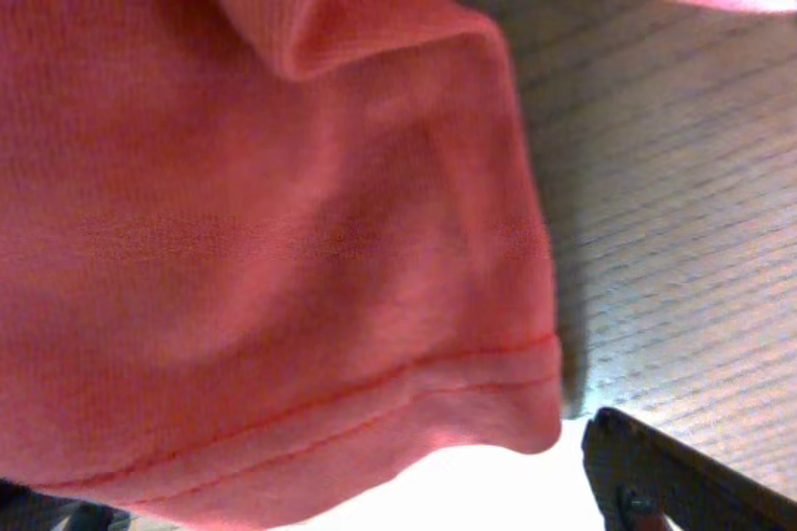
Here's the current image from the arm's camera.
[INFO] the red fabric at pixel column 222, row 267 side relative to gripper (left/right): Left.
